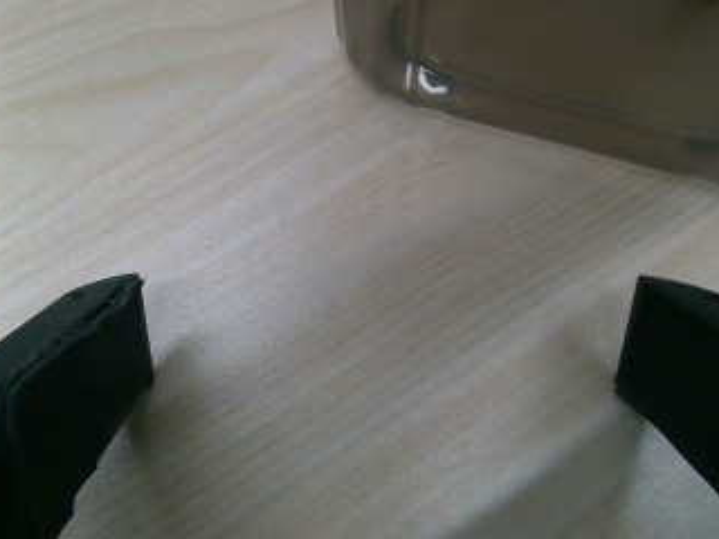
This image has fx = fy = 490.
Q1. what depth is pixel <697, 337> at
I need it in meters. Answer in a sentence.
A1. From the viewpoint of this photo, pixel <697, 337> is 0.073 m away.

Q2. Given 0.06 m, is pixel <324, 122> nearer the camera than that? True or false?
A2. False.

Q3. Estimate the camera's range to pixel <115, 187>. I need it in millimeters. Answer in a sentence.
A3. Relative to the camera, pixel <115, 187> sits at a depth of 117 mm.

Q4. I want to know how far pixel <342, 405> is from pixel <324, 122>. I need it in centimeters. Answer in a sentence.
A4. The segment joining pixel <342, 405> and pixel <324, 122> has a length of 7.3 cm.

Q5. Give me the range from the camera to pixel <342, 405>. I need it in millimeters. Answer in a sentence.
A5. From where the picture was taken, pixel <342, 405> is about 97 mm away.

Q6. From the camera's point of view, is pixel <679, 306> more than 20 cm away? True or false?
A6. False.

